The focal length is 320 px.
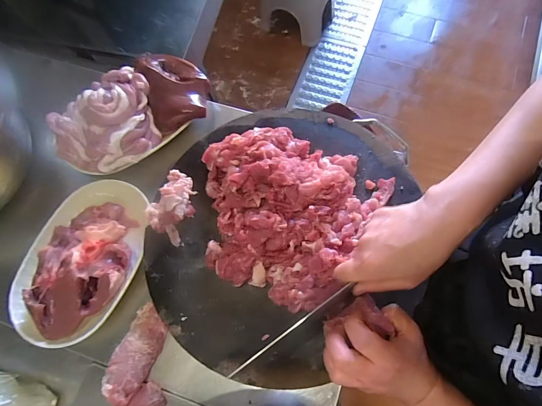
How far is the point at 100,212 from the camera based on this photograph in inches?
17.64

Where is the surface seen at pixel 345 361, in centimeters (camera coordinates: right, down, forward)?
(7.1, 14.9, 28.1)

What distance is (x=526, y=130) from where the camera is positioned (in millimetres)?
257

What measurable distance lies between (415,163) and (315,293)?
101.8 centimetres

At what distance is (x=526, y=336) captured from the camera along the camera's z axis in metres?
0.175

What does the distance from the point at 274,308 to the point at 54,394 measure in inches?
13.18

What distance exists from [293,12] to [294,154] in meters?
1.282

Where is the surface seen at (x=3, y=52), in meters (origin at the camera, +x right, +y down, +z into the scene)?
(-0.425, -0.237, 0.551)

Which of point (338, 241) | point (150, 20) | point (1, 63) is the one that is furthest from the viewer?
point (150, 20)

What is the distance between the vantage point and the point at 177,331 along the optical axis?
1.177 feet

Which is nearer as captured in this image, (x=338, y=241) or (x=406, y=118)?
(x=338, y=241)

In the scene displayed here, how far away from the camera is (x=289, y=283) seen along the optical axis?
1.137 feet

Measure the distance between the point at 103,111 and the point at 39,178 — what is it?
17.6 cm

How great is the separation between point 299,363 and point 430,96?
137.7 centimetres

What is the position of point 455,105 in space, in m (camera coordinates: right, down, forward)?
(0.784, -0.406, 1.321)

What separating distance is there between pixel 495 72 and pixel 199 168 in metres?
1.550

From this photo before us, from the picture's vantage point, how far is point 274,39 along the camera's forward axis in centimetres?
149.8

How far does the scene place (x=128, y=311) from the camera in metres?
0.414

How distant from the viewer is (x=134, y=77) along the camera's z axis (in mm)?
470

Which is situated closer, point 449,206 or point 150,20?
point 449,206

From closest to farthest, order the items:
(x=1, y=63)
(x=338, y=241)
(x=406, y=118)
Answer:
(x=338, y=241)
(x=1, y=63)
(x=406, y=118)

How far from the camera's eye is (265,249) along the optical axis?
1.149 ft

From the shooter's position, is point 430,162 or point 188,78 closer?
point 188,78
